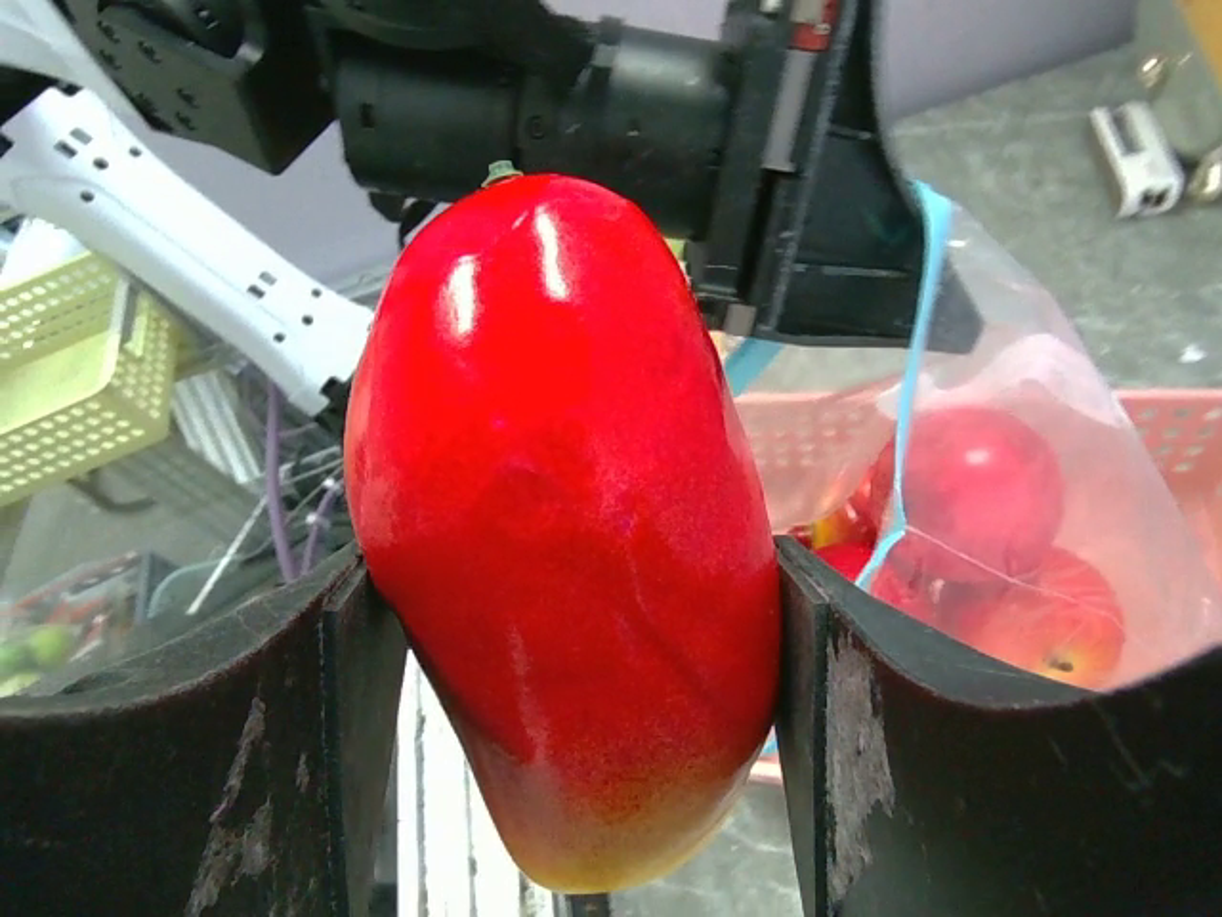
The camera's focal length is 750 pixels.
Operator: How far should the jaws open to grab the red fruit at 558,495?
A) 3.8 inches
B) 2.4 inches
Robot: B)
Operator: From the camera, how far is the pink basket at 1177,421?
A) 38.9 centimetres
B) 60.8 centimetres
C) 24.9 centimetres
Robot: A)
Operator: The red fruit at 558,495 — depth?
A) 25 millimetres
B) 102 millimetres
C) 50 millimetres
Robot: B)
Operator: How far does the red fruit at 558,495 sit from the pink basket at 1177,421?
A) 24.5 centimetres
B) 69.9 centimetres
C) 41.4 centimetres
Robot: C)
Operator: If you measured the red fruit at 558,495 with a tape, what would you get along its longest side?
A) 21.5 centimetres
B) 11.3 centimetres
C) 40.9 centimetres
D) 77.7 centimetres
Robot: B)
